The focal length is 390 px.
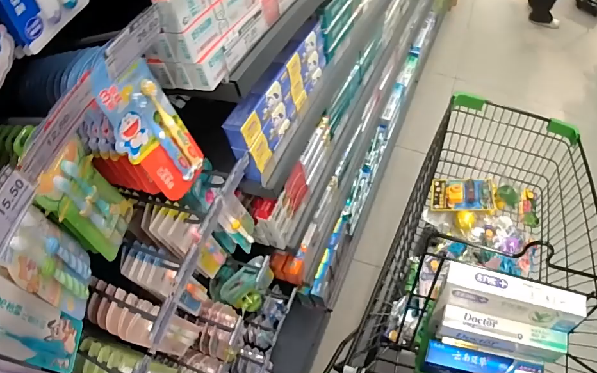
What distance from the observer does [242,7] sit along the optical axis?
485 mm

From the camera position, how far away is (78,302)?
41.3cm

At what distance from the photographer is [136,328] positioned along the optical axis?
52.1 centimetres

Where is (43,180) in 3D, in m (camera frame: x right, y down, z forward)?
(-0.269, -0.018, 0.350)

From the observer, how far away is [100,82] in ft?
1.174

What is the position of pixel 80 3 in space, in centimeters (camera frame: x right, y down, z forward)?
(-22.0, -18.6, 31.3)

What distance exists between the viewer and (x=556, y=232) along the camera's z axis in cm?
83.9

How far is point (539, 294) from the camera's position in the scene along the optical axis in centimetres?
51.0

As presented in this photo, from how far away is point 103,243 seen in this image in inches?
17.98

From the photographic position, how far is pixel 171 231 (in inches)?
23.37

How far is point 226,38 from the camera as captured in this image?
18.66 inches
